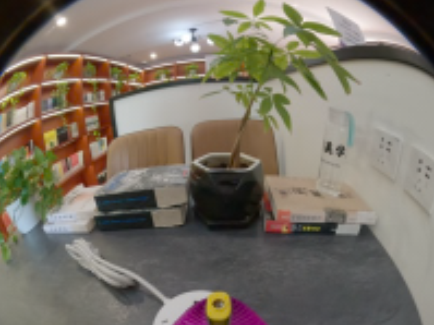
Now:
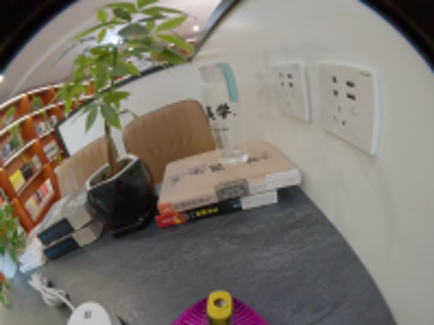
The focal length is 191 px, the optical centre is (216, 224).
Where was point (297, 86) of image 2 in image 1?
[393, 153]
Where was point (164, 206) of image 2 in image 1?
[283, 212]
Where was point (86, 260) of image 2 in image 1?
[166, 243]
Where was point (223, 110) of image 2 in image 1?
[340, 150]
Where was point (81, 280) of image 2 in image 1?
[162, 264]
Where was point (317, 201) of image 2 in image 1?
[382, 240]
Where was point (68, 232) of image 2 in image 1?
[147, 206]
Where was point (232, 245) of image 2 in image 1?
[333, 260]
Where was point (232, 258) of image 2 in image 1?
[336, 269]
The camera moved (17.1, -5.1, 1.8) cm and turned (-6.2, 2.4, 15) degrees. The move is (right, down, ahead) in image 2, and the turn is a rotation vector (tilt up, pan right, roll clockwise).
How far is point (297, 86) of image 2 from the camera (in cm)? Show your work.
Same point in image 1: (393, 153)
Lens distortion: too large to triangulate
Estimated depth ≈ 19.1 cm
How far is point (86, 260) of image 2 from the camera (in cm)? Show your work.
Same point in image 1: (166, 243)
Lens distortion: too large to triangulate
Estimated depth ≈ 32.1 cm
